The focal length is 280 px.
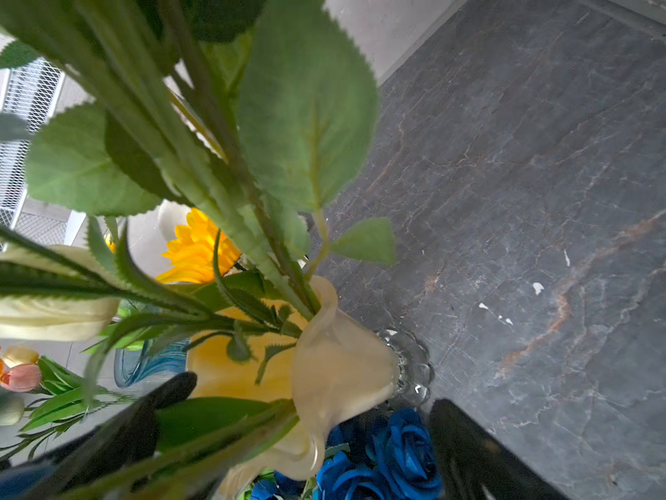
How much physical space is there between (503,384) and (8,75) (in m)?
0.709

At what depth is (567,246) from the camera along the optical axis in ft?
0.945

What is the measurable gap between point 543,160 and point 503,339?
17.8cm

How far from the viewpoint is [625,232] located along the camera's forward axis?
26.9 centimetres

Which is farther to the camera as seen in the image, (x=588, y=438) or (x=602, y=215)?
(x=602, y=215)

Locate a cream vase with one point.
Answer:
[341, 360]

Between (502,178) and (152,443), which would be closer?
(152,443)

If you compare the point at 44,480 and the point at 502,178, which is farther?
the point at 502,178

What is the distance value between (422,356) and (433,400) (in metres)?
0.041

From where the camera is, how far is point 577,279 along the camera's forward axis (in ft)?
0.910

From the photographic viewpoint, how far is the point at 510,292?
0.989 feet

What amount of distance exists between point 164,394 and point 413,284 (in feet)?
1.027

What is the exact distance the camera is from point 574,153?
0.307 m

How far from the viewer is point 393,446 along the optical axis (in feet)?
0.890

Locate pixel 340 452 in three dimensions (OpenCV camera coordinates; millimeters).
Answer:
(5, 178, 265)

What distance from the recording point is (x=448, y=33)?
44.3cm

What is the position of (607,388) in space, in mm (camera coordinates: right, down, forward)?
(211, 100, 248)

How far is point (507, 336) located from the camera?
0.959ft
